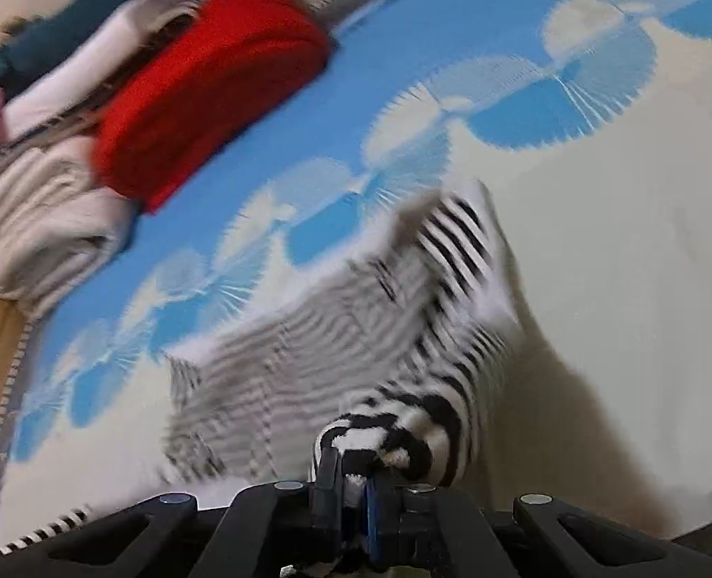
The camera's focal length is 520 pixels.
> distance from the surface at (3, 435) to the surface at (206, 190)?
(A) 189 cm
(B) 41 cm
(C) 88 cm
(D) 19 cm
C
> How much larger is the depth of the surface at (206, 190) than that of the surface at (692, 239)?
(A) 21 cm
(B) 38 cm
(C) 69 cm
C
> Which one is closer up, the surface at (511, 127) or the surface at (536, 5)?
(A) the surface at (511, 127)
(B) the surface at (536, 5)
A
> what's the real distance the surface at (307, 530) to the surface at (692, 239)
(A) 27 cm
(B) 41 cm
B
